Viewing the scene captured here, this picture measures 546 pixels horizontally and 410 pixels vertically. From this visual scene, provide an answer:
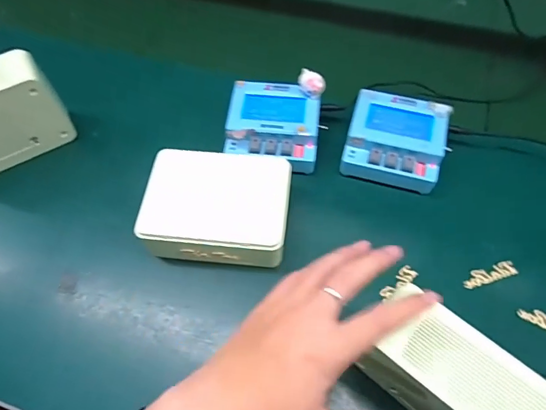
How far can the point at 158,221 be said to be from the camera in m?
0.386

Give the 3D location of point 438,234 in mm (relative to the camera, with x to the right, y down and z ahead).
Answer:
(174, 31, 421)

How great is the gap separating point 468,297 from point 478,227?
0.257 feet

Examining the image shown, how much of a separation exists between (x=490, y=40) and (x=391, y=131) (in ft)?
1.060

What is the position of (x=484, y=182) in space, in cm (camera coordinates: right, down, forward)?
(23.3, -2.5, 44.0)

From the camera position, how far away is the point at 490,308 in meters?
0.383

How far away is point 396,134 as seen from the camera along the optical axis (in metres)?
0.436

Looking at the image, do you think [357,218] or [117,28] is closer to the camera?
[357,218]

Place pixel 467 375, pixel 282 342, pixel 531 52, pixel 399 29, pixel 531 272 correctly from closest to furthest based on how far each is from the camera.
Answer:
pixel 282 342
pixel 467 375
pixel 531 272
pixel 531 52
pixel 399 29

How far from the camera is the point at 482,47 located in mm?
616

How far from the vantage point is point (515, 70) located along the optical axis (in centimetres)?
57.0

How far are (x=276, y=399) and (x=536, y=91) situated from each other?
54.5 cm

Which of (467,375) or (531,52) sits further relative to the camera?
(531,52)

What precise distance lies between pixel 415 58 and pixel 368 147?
0.308m

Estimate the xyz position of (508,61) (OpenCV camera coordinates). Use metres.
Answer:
(0.343, -0.209, 0.582)

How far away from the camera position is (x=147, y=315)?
0.390 m

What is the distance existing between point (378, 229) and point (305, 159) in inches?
4.34

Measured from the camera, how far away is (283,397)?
22.6cm

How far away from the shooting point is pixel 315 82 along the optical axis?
0.446m

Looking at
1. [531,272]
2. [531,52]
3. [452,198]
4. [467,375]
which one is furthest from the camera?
[531,52]

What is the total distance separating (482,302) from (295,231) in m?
0.194

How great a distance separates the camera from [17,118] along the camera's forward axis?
0.447m

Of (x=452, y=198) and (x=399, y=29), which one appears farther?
(x=399, y=29)
